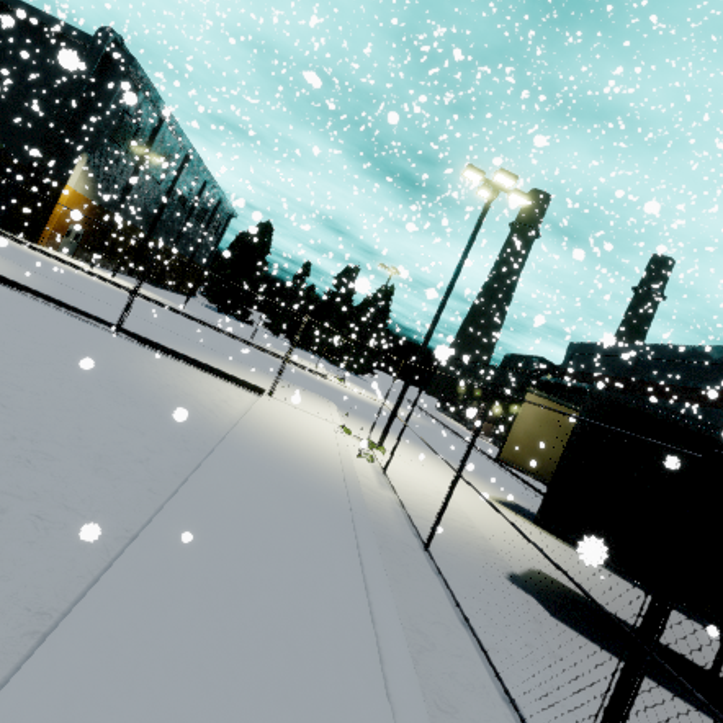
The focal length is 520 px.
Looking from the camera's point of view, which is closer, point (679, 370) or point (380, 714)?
point (380, 714)

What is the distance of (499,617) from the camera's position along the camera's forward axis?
25.0 ft

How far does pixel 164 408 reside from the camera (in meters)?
10.9

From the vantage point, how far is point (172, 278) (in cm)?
7569

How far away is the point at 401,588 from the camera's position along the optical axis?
23.4ft

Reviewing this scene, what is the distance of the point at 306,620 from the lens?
16.5 ft

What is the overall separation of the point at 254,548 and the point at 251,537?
0.26 metres

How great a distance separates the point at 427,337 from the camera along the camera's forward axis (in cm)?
1766

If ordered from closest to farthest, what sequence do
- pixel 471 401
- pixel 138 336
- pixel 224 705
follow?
pixel 224 705, pixel 138 336, pixel 471 401

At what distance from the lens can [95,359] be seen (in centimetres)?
1253

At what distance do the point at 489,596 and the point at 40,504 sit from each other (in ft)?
21.0

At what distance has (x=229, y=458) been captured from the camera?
8.93 metres

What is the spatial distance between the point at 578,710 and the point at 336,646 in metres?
3.19

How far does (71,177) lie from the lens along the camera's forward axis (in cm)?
3946

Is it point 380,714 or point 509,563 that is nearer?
point 380,714

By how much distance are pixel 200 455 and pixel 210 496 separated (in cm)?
212

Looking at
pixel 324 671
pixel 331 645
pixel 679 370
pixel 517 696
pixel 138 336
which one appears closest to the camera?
pixel 324 671

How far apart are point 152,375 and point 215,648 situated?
1044cm

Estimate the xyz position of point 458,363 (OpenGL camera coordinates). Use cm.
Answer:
(1383, -31, -7288)

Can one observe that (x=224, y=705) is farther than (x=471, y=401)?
No

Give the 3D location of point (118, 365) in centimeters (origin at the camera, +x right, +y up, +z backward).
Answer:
(-577, -8, -1289)

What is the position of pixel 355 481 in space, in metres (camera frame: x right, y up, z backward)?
(-0.09, -2.48, -11.00)

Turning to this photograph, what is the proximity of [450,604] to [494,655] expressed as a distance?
1.04 m
